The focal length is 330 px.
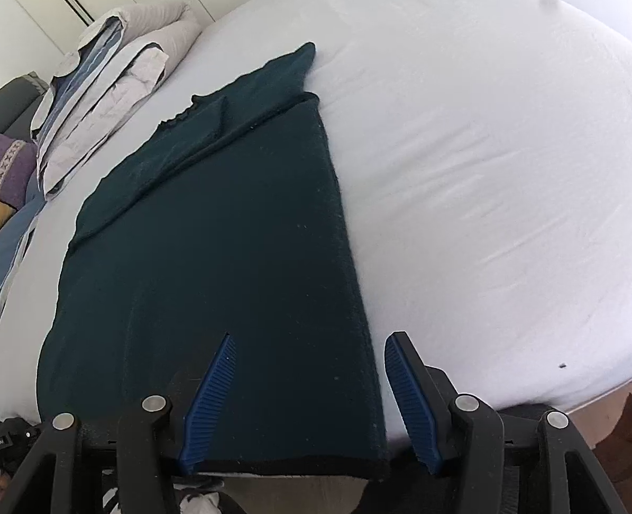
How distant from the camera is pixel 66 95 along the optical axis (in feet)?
2.485

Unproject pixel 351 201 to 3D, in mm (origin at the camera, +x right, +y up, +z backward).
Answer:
(25, 39, -229)

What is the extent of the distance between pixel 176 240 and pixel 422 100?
0.263 metres

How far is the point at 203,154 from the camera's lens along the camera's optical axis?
366mm

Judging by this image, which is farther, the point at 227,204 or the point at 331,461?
the point at 227,204

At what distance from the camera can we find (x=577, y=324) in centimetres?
12.6

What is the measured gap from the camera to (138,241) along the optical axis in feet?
1.120

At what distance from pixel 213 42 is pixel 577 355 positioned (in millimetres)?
1096

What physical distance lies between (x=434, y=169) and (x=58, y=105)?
119.5 cm

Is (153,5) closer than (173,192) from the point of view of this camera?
No

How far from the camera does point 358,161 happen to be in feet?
0.814

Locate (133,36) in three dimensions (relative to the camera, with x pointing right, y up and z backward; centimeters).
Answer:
(-55.4, 67.3, -72.2)

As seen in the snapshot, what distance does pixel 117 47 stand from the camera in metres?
0.707

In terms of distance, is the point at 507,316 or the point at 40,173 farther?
the point at 40,173

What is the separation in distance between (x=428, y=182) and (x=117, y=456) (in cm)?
21.8

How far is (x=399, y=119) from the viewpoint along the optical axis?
255 mm

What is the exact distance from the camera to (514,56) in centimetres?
24.2
